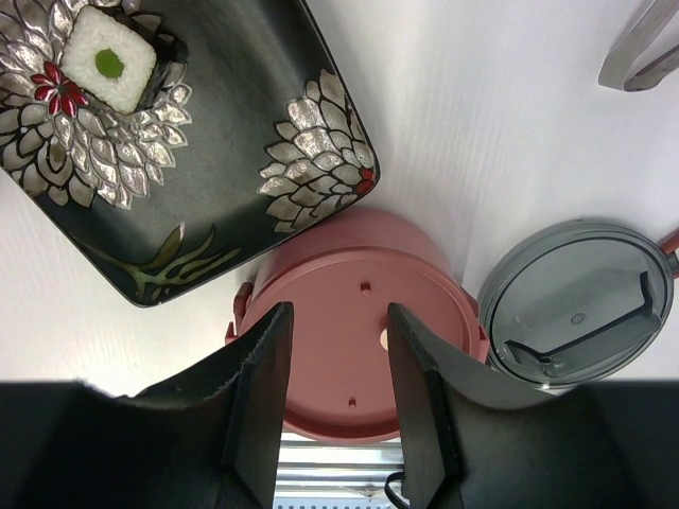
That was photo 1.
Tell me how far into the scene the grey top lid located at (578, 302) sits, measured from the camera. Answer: 30.5 cm
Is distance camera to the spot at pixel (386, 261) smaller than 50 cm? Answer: yes
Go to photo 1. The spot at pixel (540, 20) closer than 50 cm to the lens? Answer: yes
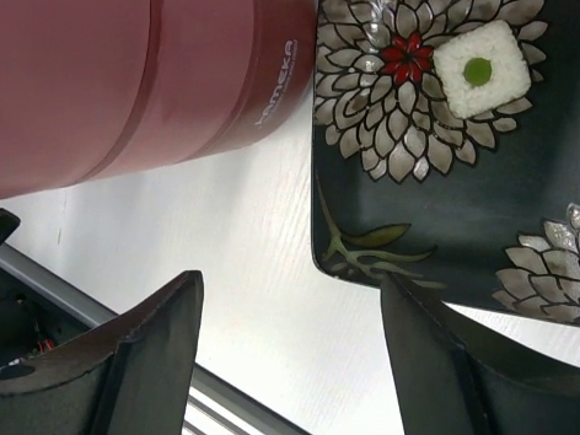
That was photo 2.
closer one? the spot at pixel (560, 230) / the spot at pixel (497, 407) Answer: the spot at pixel (497, 407)
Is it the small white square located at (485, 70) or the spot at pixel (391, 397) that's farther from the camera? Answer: the spot at pixel (391, 397)
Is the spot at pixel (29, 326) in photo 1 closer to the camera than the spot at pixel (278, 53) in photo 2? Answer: no
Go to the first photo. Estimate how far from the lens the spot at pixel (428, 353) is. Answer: 9.7 cm
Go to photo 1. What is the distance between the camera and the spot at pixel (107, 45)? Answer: 20.5 cm
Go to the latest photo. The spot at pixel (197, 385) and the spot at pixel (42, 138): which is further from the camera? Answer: the spot at pixel (197, 385)
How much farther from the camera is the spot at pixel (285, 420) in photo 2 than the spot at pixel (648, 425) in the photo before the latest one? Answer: 35.5 cm
